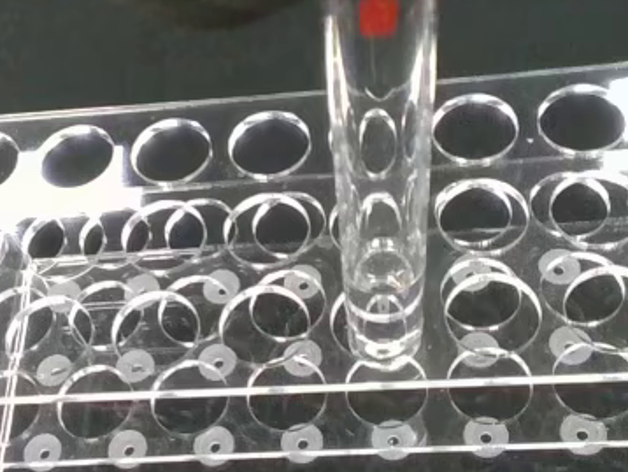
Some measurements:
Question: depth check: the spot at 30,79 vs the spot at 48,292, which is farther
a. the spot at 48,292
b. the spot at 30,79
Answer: b

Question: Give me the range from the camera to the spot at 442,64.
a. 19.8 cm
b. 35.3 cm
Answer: b

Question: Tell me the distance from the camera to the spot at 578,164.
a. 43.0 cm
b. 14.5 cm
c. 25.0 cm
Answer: c

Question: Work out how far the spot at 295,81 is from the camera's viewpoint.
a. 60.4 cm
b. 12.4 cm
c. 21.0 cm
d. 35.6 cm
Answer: d

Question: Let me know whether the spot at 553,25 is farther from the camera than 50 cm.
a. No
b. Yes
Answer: a

